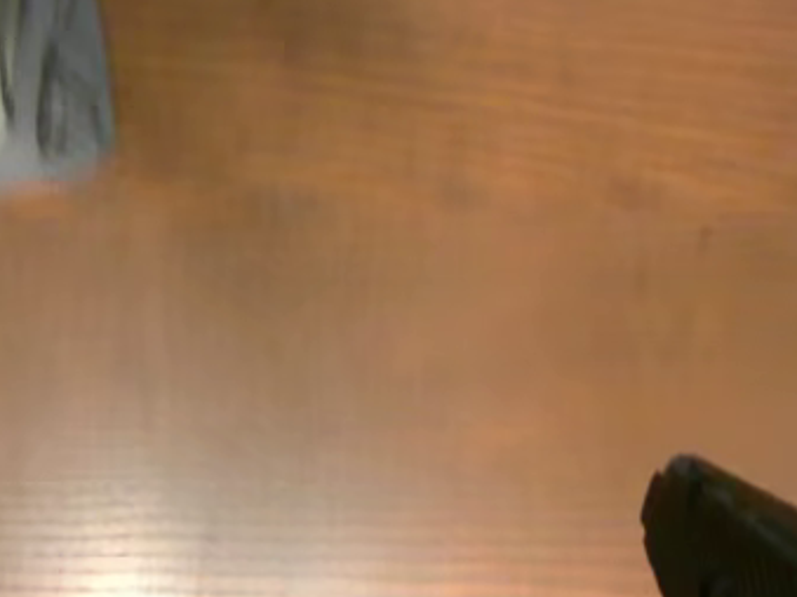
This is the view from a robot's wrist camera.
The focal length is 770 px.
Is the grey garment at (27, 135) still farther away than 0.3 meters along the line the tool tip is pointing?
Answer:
No.
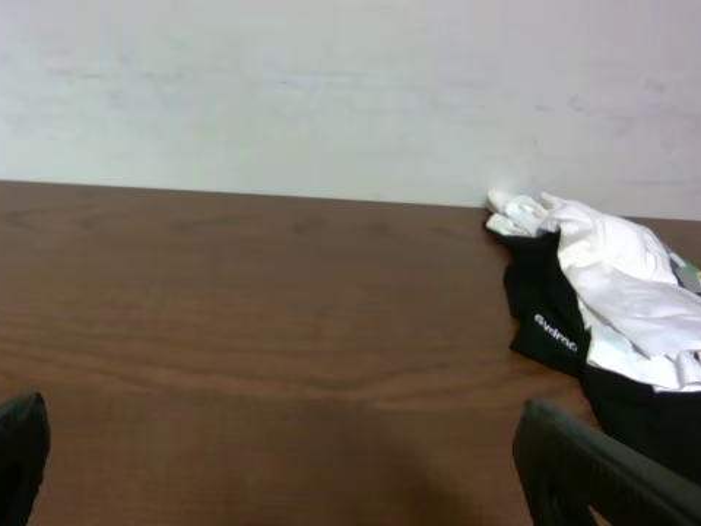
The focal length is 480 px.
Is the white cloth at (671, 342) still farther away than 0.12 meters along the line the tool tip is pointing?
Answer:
Yes.
